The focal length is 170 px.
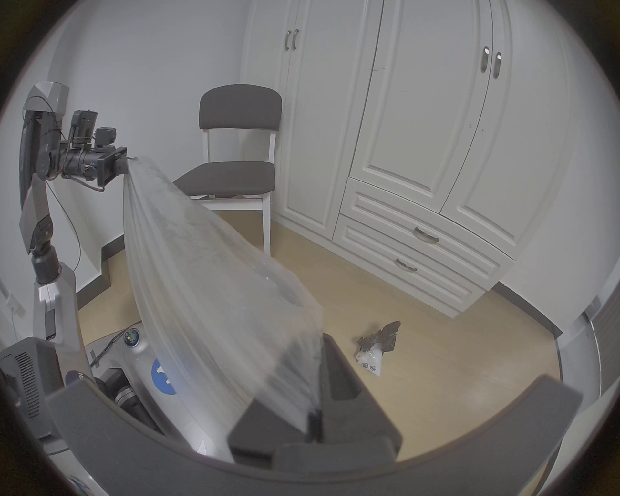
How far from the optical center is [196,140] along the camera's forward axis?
845 mm

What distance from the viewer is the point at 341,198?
0.756 m

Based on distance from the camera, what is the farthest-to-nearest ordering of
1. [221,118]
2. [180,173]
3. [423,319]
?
[180,173] > [423,319] > [221,118]

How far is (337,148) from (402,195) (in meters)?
0.336

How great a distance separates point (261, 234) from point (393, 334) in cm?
86.7

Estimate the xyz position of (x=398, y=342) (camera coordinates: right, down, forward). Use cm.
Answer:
(37.1, 39.2, 59.5)

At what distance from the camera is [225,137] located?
91.3 cm

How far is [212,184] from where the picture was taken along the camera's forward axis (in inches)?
19.02

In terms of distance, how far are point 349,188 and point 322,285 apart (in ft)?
1.518

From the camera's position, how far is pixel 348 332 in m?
0.617

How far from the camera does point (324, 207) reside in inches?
33.09

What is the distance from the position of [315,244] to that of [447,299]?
30.83 inches

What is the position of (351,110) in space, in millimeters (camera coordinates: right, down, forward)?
(161, -532, 525)

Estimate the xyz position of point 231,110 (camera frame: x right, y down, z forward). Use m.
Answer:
(-0.353, -0.617, 0.575)

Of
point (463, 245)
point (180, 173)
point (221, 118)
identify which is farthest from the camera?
point (180, 173)

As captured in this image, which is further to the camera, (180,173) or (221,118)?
(180,173)

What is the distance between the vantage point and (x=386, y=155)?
1.812 ft

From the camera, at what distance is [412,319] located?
0.687m

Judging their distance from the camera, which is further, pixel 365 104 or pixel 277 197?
pixel 277 197

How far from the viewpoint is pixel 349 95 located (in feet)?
1.622

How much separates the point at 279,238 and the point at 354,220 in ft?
1.538

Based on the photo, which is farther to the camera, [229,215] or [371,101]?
[229,215]

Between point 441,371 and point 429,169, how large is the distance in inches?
31.72
